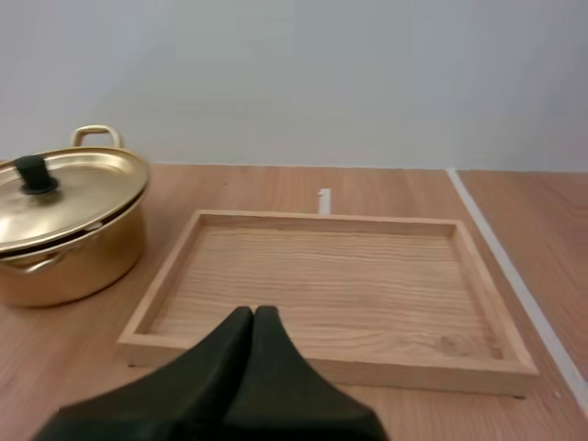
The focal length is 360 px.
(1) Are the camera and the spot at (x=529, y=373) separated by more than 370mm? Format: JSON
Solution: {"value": false}
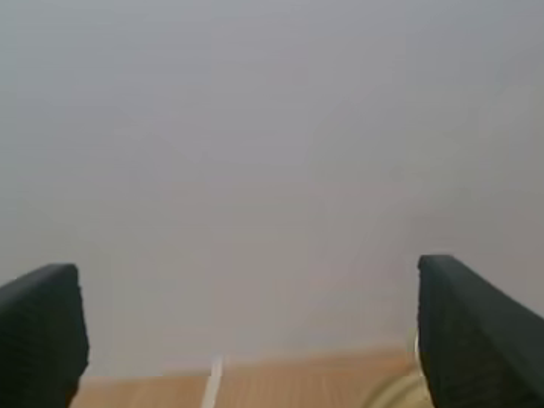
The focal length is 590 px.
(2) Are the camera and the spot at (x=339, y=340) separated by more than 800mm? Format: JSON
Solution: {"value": false}
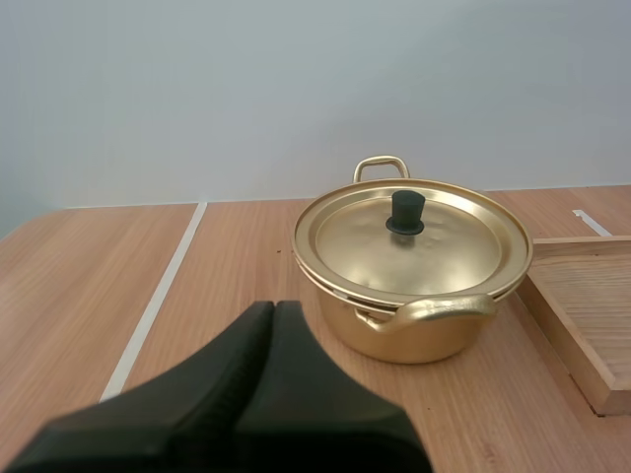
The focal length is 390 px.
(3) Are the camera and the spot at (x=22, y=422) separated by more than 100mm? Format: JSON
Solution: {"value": true}
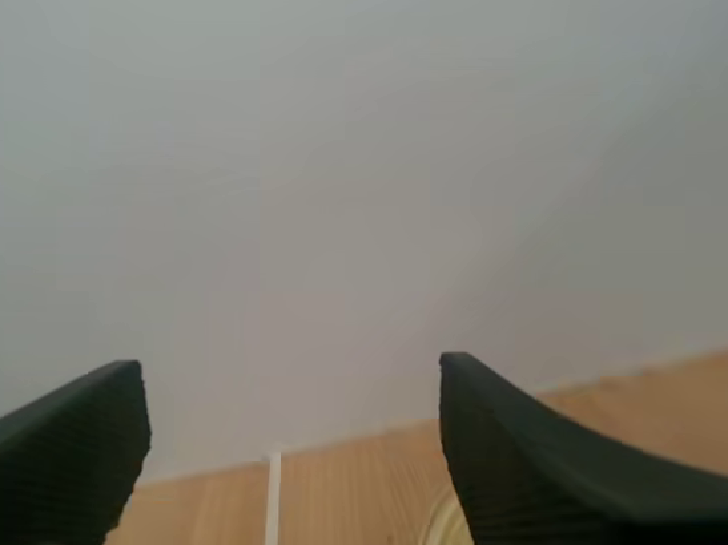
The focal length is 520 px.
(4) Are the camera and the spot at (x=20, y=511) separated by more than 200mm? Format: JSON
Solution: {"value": false}
